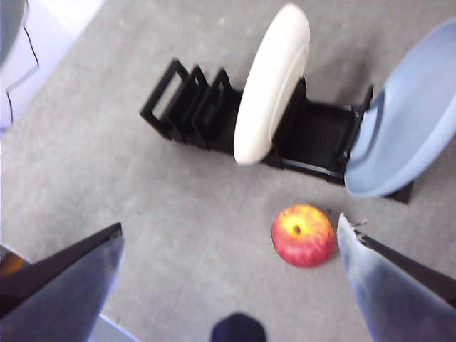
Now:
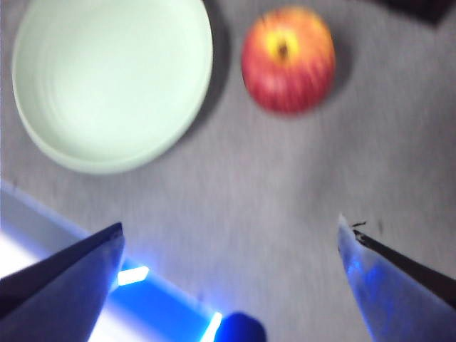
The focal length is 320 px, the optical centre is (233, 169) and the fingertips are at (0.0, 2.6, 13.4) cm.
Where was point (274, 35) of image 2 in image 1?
[291, 222]
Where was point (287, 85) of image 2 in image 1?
[300, 250]
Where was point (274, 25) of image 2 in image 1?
[290, 216]
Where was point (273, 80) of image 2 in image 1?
[292, 248]
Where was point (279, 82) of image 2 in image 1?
[295, 249]
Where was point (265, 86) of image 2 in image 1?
[287, 250]
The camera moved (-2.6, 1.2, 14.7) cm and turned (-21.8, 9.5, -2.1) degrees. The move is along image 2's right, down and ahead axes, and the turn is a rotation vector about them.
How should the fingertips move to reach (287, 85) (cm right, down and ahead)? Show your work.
Same point in image 1: (300, 250)
Lens distortion: small
Without the rotation = (300, 250) rotated by (21.8, -9.5, 2.1) degrees = (244, 127)
Disparity in x = 244 - 287 = -43 px
Pixels from centre = 244 - 233 = 11 px
Depth = (focal length · move right - pixels from centre · move ahead) / disparity = (320 · (-2.6) - 11 · 14.7) / (-43) = (-832 - 161.7) / (-43) = -993.7 / (-43) = 23.1 cm
Right of the camera = (x - centre x) · depth / focal length = (287 - 233) · 23.1 / 320 = 3.9 cm
Down from the camera = (y - centre y) · depth / focal length = (85 - 169) · 23.1 / 320 = -6.1 cm
From the fingertips = (right, down, depth) - fingertips = (3.9, -6.1, 23.1) - (0.0, 2.6, 13.4) = (3.9, -8.7, 9.7) cm
Between the fingers? no
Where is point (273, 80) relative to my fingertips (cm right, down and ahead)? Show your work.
Same point in image 1: (292, 248)
Lens distortion: small
Without the rotation = (292, 248) rotated by (21.8, -9.5, 2.1) degrees = (236, 125)
Disparity in y = 125 - 80 = 45 px
Pixels from centre = 125 - 169 = -44 px
Depth = (focal length · move down - pixels from centre · move ahead) / disparity = (320 · 1.2 - (-44) · 14.7) / 45 = (384 - (-646.8)) / 45 = 1030.8 / 45 = 22.9 cm
Right of the camera = (x - centre x) · depth / focal length = (273 - 233) · 22.9 / 320 = 2.9 cm
Down from the camera = (y - centre y) · depth / focal length = (80 - 169) · 22.9 / 320 = -6.4 cm
From the fingertips = (right, down, depth) - fingertips = (2.9, -6.4, 22.9) - (0.0, 2.6, 13.4) = (2.9, -9.0, 9.5) cm
Between the fingers? no
